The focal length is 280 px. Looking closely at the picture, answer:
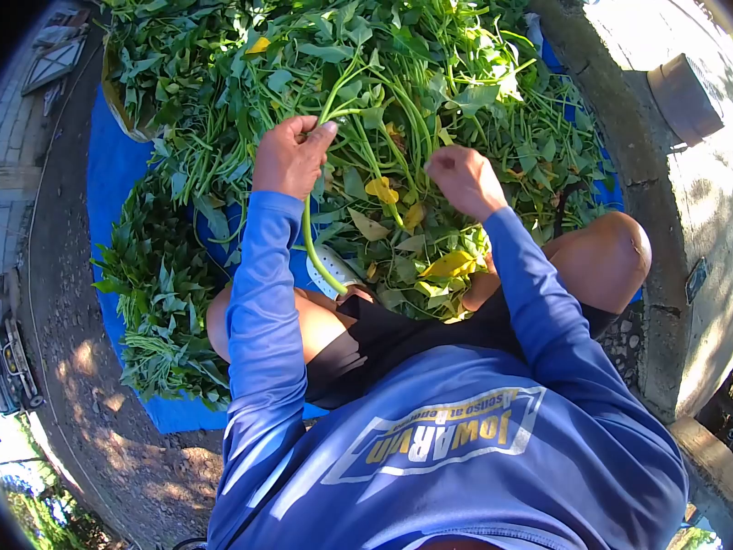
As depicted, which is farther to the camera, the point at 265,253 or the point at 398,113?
the point at 398,113

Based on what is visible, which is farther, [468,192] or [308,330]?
[308,330]

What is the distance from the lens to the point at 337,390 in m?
0.440

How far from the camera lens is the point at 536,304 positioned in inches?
12.14

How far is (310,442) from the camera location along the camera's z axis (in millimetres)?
249

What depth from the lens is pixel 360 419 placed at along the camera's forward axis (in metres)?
0.256

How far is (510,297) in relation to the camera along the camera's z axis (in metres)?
0.346

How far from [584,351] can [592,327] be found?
9.9cm

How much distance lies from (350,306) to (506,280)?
291 millimetres

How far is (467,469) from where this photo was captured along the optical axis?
162 millimetres

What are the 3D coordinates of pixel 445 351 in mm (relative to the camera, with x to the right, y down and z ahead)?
(101, 98, 343)

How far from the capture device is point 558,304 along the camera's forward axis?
29.3cm

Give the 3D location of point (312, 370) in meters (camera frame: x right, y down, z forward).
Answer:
(-0.084, 0.145, 0.409)

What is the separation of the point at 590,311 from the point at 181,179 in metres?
0.989

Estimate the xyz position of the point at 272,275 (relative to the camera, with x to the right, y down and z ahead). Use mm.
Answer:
(-102, 0, 296)

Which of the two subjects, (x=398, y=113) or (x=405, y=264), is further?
(x=405, y=264)

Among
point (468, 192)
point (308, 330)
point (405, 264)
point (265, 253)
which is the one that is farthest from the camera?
point (405, 264)

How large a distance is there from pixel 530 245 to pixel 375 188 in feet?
1.087

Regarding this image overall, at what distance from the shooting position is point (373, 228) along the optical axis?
666 millimetres

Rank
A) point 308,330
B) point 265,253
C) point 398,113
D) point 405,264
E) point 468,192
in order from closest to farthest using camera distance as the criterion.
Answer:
point 265,253 < point 468,192 < point 308,330 < point 398,113 < point 405,264

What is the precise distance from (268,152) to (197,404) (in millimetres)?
1013

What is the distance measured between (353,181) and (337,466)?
0.520 meters

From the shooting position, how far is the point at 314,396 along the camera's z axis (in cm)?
42.4
